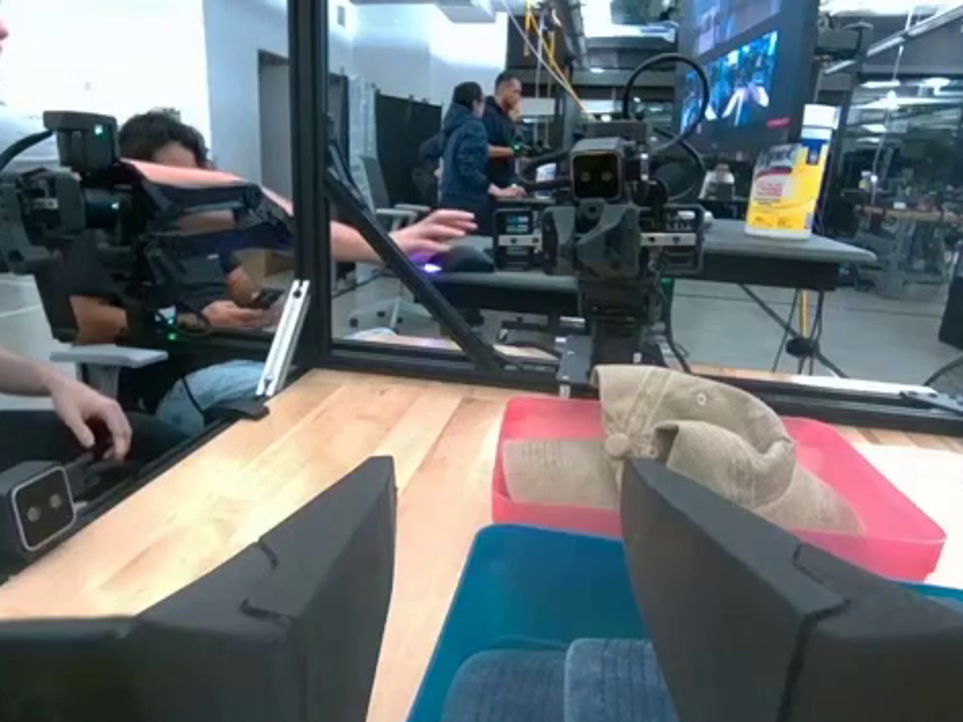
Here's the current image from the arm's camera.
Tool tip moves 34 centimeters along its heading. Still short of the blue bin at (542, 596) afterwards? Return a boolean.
False
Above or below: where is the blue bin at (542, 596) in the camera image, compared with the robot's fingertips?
Below
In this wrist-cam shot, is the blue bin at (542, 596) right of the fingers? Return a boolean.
True
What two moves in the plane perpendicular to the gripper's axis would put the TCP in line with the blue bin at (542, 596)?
Right: 3.8 centimeters, down: 18.9 centimeters
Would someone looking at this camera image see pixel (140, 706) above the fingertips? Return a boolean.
False
